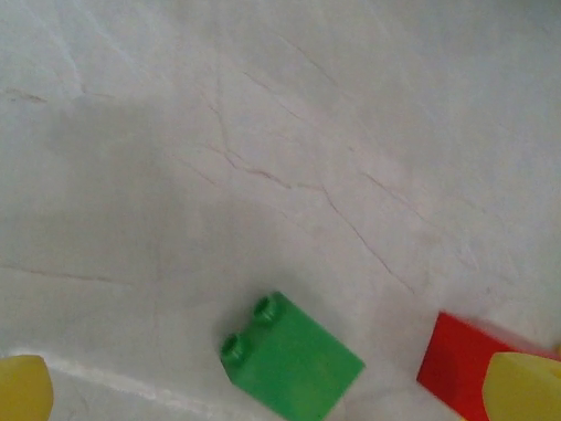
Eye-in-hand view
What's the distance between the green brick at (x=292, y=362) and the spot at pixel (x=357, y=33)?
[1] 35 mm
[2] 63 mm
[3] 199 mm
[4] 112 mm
4
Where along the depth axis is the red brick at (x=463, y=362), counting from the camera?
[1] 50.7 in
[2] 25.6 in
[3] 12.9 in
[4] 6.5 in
4
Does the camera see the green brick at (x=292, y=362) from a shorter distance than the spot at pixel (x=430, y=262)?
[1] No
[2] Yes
2
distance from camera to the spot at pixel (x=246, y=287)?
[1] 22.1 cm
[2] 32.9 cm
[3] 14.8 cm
3
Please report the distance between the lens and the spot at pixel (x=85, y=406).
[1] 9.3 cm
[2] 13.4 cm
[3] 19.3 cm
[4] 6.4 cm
2
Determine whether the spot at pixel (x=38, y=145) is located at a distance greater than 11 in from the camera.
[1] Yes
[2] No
2
